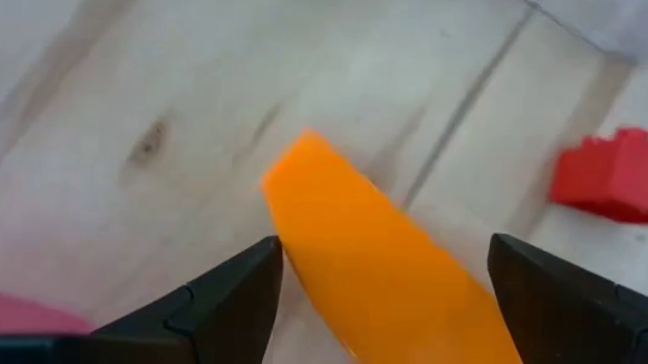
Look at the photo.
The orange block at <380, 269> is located 0.2 in from the end effector's fingertips.
